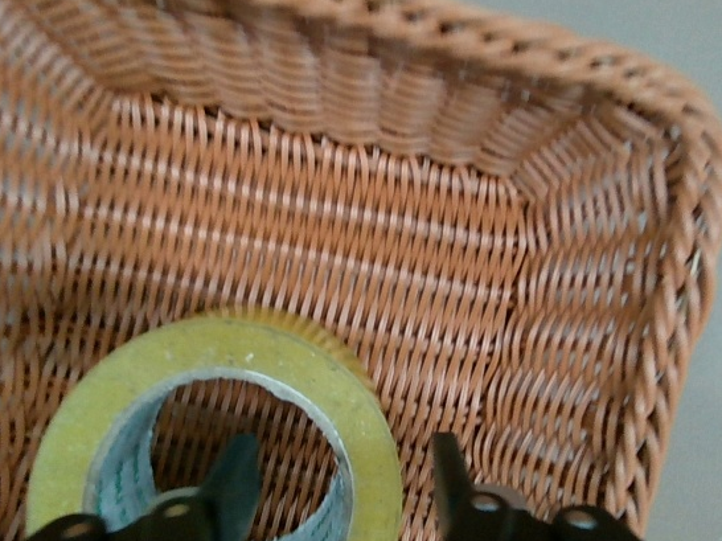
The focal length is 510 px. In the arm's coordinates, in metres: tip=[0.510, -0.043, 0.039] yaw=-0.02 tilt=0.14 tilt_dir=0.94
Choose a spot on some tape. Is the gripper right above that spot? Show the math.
Tape: at (93, 458)
Spot straight below the gripper: (343, 458)
Error right in the picture ≈ -0.078 m
Error up in the picture ≈ 0.002 m
Picture right, in the arm's axes = (cos(yaw), sin(yaw)) = (cos(-0.02), sin(-0.02)) = (1.000, -0.020)
Picture up, in the arm's axes = (-sin(yaw), cos(yaw)) = (0.020, 1.000)
Move = error right * picture right + error up * picture up = -0.078 * (1.000, -0.020) + 0.002 * (0.020, 1.000) = (-0.078, 0.004) m
New position = tip + move = (0.510, -0.043) + (-0.078, 0.004) = (0.432, -0.039) m
Length of the move = sqrt((-0.078)^2 + 0.004^2) = 0.078 m
Lined up (within 0.02 m)? 0.078 >= 0.02, so no
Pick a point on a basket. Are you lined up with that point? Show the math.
Basket: at (478, 191)
Spot straight below the gripper: (343, 458)
Error right in the picture ≈ 0.054 m
Error up in the picture ≈ 0.091 m
Picture right, in the arm's axes = (cos(yaw), sin(yaw)) = (cos(-0.02), sin(-0.02)) = (1.000, -0.020)
Picture up, in the arm's axes = (-sin(yaw), cos(yaw)) = (0.020, 1.000)
Move = error right * picture right + error up * picture up = 0.054 * (1.000, -0.020) + 0.091 * (0.020, 1.000) = (0.056, 0.090) m
New position = tip + move = (0.510, -0.043) + (0.056, 0.090) = (0.566, 0.047) m
Length of the move = sqrt(0.056^2 + 0.090^2) = 0.106 m
Lined up (within 0.02 m)? 0.106 >= 0.02, so no
